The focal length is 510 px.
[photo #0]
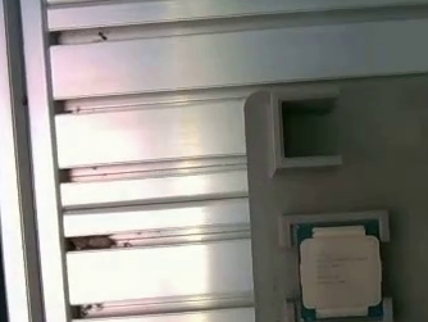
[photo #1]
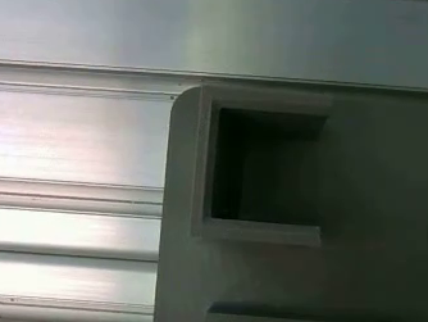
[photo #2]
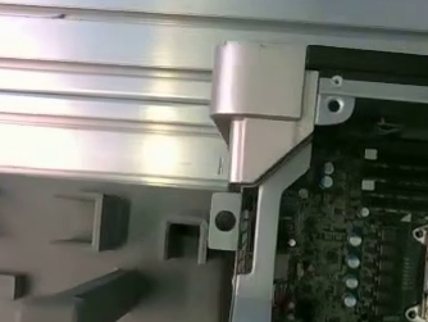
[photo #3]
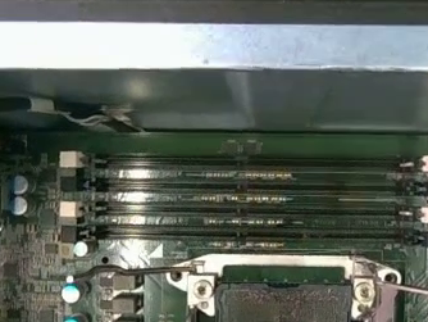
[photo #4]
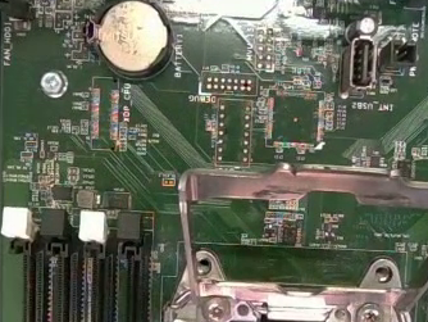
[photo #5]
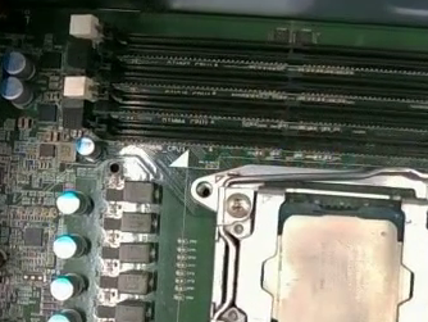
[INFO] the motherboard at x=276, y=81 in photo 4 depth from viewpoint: 15.8 cm
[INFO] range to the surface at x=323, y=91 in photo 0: 25.1 cm
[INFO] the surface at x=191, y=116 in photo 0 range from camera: 29.8 cm
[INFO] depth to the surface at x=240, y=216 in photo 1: 16.4 cm
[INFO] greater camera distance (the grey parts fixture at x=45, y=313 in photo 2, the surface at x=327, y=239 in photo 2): the surface at x=327, y=239 in photo 2
